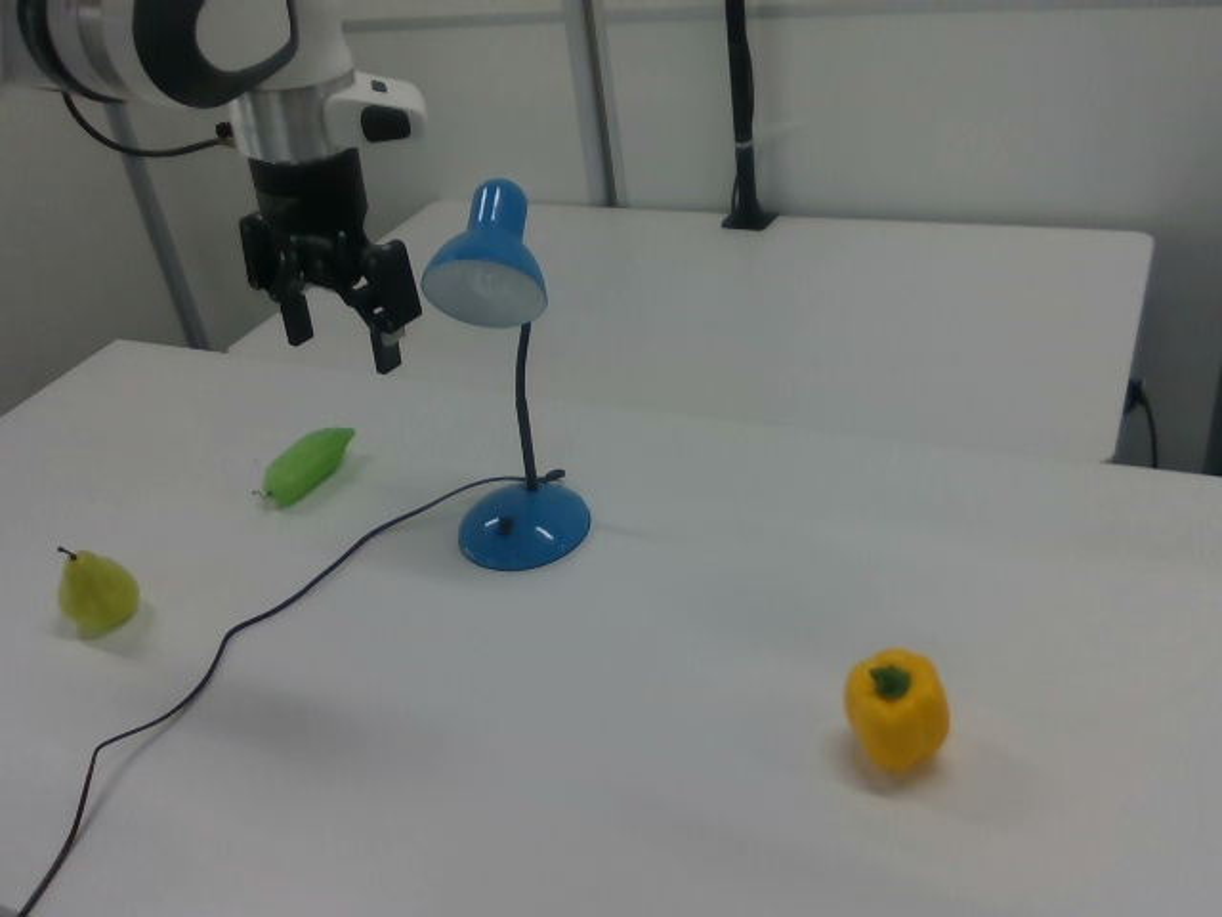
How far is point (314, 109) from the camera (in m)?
0.756
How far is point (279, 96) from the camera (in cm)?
74.5
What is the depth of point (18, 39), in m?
0.683
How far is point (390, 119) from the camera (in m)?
0.779
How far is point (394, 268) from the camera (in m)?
0.819
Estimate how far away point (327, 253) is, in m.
0.833
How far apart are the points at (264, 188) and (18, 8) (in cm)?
17.9
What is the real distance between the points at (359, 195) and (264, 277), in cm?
12.4
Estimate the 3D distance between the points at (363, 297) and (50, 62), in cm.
24.7
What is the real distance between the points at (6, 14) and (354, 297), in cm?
27.2
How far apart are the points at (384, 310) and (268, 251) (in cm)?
12.5
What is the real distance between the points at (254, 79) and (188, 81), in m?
0.047
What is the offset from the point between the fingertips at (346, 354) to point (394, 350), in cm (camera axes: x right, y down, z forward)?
4.4, 0.1, -3.9
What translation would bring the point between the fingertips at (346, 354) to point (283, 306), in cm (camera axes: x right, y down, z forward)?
-4.7, -3.6, -0.6
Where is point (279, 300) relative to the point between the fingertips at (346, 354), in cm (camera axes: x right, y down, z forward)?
-4.9, -4.0, -0.9
